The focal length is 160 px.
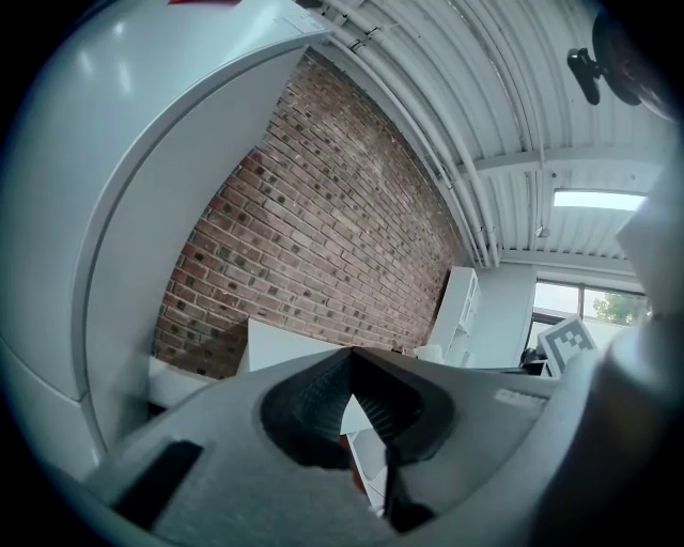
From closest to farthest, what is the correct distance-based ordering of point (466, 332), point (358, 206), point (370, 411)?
point (370, 411) < point (358, 206) < point (466, 332)

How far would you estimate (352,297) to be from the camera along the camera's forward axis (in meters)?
1.03

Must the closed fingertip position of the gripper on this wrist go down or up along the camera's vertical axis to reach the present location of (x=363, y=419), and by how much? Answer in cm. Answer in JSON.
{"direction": "down", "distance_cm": 35.8}

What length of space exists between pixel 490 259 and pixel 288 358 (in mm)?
3059

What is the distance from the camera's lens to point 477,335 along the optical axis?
2.05m

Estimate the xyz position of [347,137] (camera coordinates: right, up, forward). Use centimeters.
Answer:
(0.4, 88.0, 88.3)

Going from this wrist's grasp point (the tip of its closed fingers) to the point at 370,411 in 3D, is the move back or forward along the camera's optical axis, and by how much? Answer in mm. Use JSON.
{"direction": "back", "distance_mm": 24}

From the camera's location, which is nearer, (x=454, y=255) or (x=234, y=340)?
(x=234, y=340)

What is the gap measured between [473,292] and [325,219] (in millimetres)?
1915

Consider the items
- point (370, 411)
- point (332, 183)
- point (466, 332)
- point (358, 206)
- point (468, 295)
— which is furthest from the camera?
point (466, 332)

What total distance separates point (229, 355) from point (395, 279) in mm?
1202

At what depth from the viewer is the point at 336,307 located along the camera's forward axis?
3.163 ft

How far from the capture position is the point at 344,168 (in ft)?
2.94

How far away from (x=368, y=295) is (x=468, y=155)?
149.0cm

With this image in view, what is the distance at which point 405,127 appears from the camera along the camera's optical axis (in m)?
1.14

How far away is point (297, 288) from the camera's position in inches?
32.22

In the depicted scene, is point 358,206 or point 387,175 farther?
point 387,175

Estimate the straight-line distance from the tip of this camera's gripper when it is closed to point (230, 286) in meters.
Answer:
0.75

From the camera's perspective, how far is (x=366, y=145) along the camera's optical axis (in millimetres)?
970

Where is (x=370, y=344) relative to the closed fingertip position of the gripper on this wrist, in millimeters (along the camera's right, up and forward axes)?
(170, -515, 1062)

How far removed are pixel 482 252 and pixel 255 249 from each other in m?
2.87

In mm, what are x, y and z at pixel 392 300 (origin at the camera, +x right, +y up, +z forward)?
(368, -242, 1264)

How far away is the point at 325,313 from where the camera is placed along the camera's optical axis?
3.039ft

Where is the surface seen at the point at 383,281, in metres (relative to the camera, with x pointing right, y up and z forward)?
(0.267, -0.079, 1.177)

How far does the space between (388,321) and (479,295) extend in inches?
69.73

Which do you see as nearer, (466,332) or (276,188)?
(276,188)

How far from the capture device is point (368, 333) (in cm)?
114.4
